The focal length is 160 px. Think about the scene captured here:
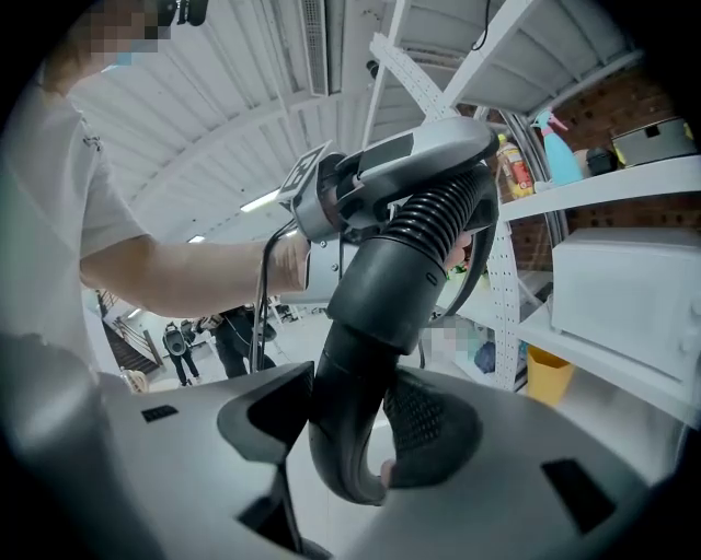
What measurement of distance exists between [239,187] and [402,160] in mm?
3277

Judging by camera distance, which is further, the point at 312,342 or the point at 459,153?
the point at 312,342

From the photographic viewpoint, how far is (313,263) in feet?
0.426

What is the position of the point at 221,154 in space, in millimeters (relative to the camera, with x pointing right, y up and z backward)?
(-1589, 1636, -1442)

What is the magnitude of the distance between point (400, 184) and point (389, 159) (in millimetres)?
17

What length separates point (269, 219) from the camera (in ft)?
13.388

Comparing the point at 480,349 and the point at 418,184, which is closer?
the point at 418,184

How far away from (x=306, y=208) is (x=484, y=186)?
12.9 centimetres

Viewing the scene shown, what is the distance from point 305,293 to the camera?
0.132 metres

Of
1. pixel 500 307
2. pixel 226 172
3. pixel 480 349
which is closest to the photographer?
pixel 500 307

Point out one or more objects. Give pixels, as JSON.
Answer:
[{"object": "yellow bin", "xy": [548, 374]}]

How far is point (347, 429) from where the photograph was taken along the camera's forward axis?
0.088 meters

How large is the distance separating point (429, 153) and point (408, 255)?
0.058 meters

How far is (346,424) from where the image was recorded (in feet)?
0.288

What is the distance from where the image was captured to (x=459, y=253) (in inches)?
5.30

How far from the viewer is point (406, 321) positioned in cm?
8.1

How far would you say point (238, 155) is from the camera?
1610mm

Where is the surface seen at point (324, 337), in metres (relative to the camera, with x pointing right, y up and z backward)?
(-0.404, -0.873, -2.682)
